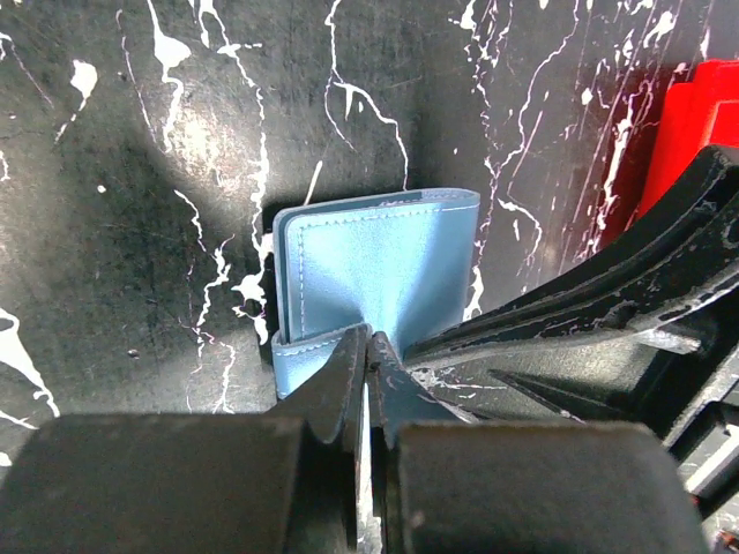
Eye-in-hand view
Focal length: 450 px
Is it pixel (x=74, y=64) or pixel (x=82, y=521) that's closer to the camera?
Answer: pixel (x=82, y=521)
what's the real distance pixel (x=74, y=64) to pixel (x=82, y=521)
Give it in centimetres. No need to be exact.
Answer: 11 cm
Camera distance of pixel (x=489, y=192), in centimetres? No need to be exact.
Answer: 19 cm
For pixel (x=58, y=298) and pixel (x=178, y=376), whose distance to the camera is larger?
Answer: pixel (x=178, y=376)
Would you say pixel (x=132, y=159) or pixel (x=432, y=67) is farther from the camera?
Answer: pixel (x=432, y=67)
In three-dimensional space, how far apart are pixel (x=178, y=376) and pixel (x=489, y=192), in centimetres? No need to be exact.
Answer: 14 cm
